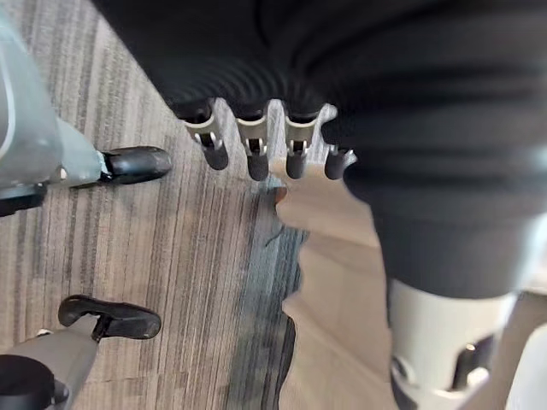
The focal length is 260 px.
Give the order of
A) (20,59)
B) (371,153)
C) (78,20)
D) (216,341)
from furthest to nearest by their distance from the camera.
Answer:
(216,341)
(78,20)
(20,59)
(371,153)

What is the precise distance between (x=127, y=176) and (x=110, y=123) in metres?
0.112

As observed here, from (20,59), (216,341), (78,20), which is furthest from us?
(216,341)

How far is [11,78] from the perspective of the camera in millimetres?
146

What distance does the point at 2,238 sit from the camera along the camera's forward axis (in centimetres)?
45.9

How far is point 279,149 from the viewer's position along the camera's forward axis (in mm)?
633

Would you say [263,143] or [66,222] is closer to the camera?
[263,143]

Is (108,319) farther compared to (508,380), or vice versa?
(108,319)

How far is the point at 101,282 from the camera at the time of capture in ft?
1.730

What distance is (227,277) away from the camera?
62.2 centimetres

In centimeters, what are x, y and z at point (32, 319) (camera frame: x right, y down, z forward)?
(-47.9, 20.4, 49.2)

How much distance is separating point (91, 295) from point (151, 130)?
0.358m

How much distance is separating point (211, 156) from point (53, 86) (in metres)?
0.501

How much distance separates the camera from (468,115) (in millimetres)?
44

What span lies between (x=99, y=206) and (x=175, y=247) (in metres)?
0.165

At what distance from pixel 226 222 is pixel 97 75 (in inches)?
14.56

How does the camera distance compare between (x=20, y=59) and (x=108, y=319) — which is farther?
(x=108, y=319)

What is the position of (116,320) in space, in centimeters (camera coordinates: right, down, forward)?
(-32.9, 21.6, 51.9)

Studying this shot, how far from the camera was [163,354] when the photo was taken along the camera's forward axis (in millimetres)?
593

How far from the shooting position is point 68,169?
283mm

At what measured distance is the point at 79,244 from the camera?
0.505 meters

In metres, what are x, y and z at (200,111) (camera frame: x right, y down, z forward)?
(-0.031, -0.039, 0.099)
